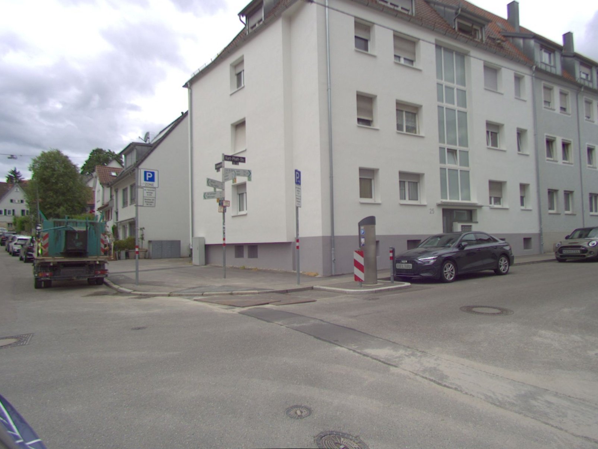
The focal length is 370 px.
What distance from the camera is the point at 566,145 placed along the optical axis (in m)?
21.8

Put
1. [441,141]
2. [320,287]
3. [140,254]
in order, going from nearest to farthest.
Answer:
[320,287] → [441,141] → [140,254]

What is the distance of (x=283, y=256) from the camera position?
14409mm

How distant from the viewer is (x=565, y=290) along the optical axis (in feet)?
27.4

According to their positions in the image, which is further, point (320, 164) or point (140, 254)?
point (140, 254)

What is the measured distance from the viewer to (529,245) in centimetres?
1898

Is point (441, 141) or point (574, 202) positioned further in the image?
point (574, 202)

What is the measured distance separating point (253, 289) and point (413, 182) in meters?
8.32

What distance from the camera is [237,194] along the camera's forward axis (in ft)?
55.6

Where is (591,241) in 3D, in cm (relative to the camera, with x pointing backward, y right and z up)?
(-1501, 1175, -67)

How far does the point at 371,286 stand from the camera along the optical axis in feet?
31.4

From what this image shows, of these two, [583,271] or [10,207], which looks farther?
[10,207]

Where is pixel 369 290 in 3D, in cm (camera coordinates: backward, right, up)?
(-922, 175, -159)

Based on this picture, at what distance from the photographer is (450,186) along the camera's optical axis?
16577 millimetres

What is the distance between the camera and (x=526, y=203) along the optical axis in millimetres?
19163

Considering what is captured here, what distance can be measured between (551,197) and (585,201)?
337cm

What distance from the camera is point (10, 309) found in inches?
363

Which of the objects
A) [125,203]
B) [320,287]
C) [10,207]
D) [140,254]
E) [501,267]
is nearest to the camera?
[320,287]

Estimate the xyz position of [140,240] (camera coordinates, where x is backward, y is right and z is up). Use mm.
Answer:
(-26172, -11124, -1072)

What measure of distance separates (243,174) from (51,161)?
146ft

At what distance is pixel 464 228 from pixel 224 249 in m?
11.0

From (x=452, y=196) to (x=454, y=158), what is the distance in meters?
2.22

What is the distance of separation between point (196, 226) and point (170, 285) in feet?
23.4
